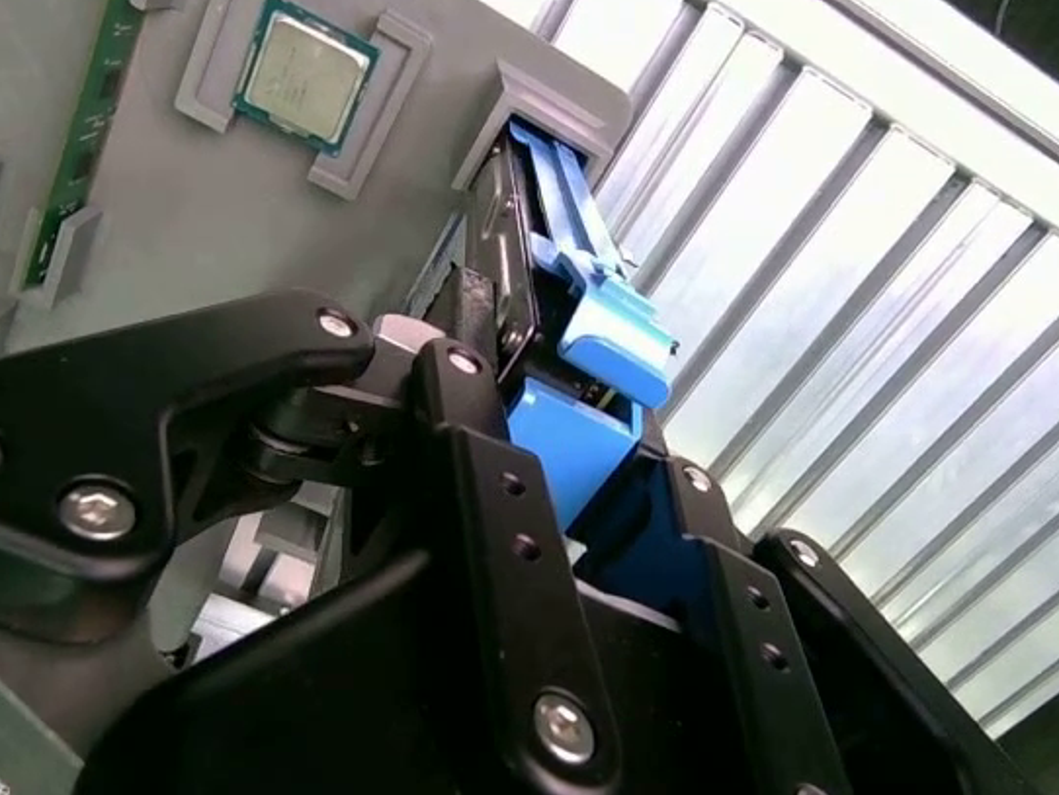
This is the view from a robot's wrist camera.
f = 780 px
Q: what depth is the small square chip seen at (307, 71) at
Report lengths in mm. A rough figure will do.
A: It's about 243 millimeters away.
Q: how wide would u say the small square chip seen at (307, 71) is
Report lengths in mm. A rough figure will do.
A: About 36 millimeters.
